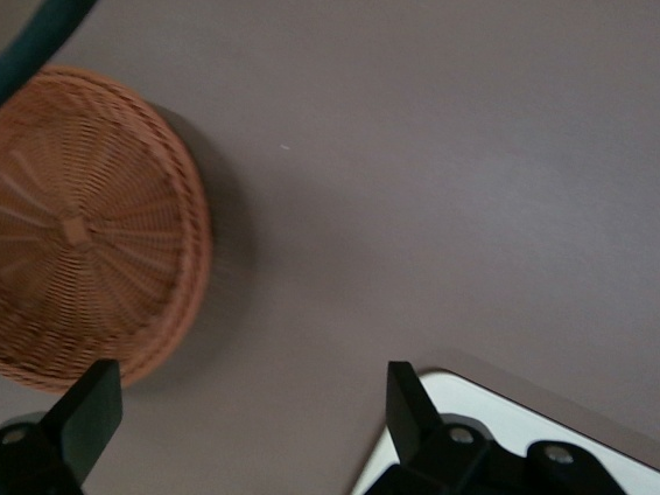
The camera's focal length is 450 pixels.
Aiming the tool tip at the round reddish-brown wicker basket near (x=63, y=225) without moving forward requires 20.9 cm left and 0.1 cm up.
The fingertips would draw level with the round reddish-brown wicker basket after a forward move of 28.2 cm.
